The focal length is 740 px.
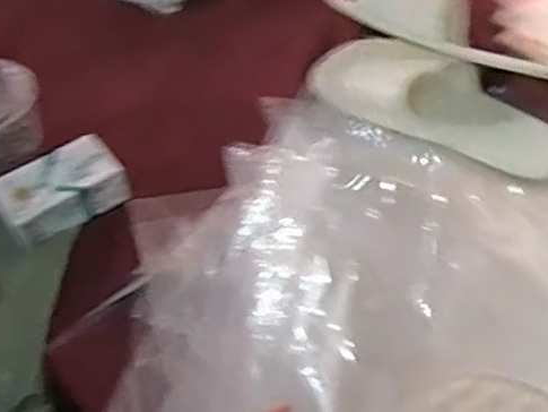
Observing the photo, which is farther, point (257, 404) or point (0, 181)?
point (0, 181)

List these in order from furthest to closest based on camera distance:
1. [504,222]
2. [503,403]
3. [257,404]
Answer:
[504,222] → [257,404] → [503,403]

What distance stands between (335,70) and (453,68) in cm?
12.1

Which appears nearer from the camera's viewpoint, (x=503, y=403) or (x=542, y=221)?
(x=503, y=403)

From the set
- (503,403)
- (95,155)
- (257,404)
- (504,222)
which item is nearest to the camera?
(503,403)

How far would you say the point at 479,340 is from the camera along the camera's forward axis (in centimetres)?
53.0

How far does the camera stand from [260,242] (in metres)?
0.608

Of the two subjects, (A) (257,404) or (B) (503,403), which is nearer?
(B) (503,403)

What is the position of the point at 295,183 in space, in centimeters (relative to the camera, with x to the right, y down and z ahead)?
(1.9, -1.9, 64.8)

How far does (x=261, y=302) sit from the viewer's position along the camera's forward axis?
0.563 metres

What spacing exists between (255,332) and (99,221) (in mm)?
210

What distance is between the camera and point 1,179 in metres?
0.665

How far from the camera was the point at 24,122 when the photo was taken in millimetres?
680

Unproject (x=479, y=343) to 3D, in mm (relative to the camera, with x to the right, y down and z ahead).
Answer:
(147, 98, 528)

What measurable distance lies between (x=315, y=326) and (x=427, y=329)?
85 mm

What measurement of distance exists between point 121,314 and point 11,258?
161 mm

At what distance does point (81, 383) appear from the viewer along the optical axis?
22.81 inches

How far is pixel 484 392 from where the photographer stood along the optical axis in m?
0.474

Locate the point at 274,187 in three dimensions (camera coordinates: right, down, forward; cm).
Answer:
(0.0, -1.6, 64.7)

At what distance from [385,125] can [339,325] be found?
22.5cm

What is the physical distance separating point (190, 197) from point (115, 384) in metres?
0.179

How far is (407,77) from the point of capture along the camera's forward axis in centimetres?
70.8

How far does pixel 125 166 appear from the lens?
696 millimetres
